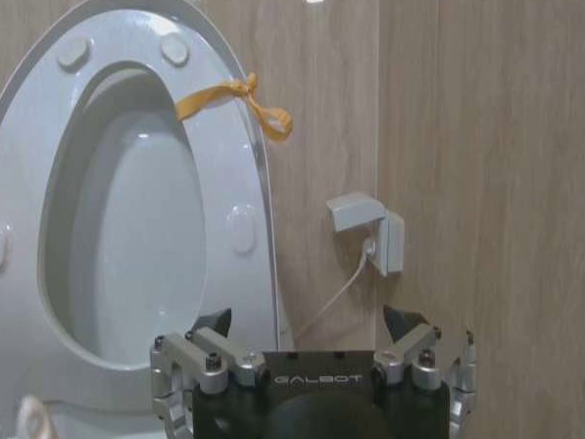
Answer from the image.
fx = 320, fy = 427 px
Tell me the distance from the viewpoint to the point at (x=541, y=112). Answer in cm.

The camera is separated from the point at (x=541, y=112) by 35.6cm.

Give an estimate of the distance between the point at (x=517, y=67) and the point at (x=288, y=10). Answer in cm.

The distance from the point at (x=517, y=67) to the point at (x=288, y=10) is 51.3cm.

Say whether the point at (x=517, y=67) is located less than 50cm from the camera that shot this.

Yes.

